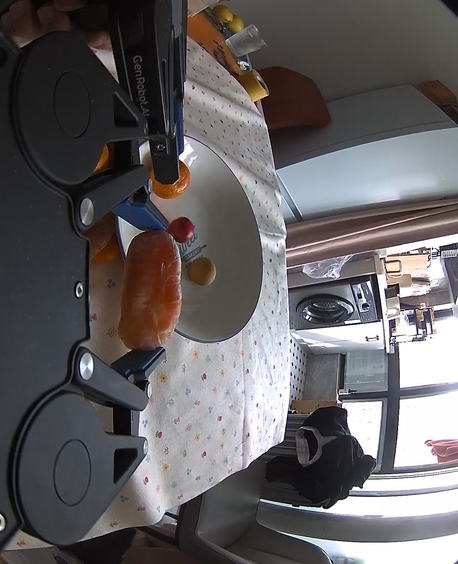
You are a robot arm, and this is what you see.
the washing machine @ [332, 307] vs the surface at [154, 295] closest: surface at [154, 295]
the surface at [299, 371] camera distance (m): 2.506
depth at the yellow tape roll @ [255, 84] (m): 0.464
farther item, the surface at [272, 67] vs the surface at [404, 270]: surface at [404, 270]
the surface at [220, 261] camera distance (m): 0.304
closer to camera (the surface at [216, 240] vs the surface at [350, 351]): surface at [216, 240]
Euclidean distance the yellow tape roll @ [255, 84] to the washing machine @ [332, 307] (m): 1.620
